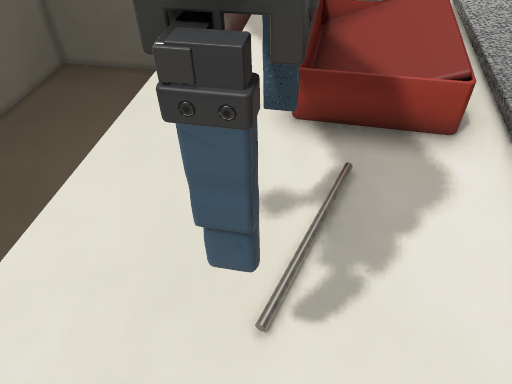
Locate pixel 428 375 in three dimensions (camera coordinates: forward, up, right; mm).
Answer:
(238, -108, 102)

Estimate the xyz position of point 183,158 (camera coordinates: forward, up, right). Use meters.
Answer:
(0.121, 0.010, -0.022)

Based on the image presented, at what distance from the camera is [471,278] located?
0.938ft

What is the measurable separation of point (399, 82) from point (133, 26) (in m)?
1.917

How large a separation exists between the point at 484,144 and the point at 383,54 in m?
0.146

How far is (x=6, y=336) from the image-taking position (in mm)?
263

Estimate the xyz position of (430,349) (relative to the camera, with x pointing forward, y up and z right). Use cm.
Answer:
(24.9, -9.7, 10.8)

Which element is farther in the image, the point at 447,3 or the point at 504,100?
the point at 447,3

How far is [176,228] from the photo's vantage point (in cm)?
32.7

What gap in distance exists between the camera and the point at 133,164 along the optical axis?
1.276 ft

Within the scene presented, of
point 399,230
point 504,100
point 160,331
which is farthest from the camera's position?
point 504,100

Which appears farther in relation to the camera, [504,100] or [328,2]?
[328,2]

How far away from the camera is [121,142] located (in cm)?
41.5

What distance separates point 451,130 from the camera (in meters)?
0.403

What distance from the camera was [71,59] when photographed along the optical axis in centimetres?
220.3

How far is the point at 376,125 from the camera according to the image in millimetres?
418

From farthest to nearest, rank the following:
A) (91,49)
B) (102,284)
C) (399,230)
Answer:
(91,49)
(399,230)
(102,284)

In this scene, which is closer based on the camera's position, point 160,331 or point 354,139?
point 160,331

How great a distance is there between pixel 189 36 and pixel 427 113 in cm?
35.3

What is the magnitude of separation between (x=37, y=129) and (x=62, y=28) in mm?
661

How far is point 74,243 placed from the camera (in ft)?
1.045

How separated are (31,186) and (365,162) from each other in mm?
1444

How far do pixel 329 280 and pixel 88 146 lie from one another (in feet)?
5.177
